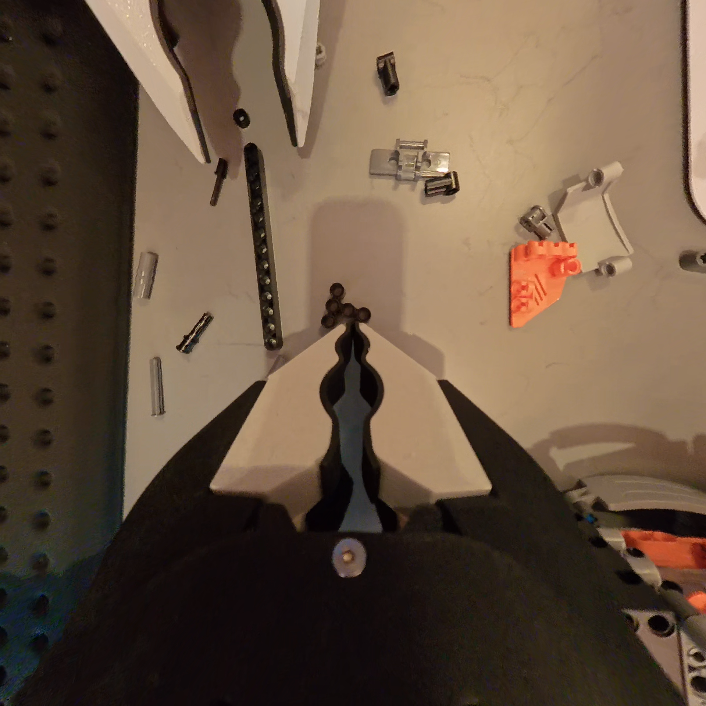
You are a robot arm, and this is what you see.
farther from camera: pixel (290, 503) or the black multi-hole connector at (342, 307)? the black multi-hole connector at (342, 307)
Please compute the straight-line distance between the black multi-hole connector at (342, 307) and the beige counter at (496, 95). roughly 12.7 cm
Let me know whether pixel (527, 392) is farther from the camera than 9 cm. Write 1 for yes and 0 for no. 1
The beige counter at (496, 95) — depth? roughly 14.4 cm
From the camera, how far is pixel (242, 72)? roughly 15.3 cm
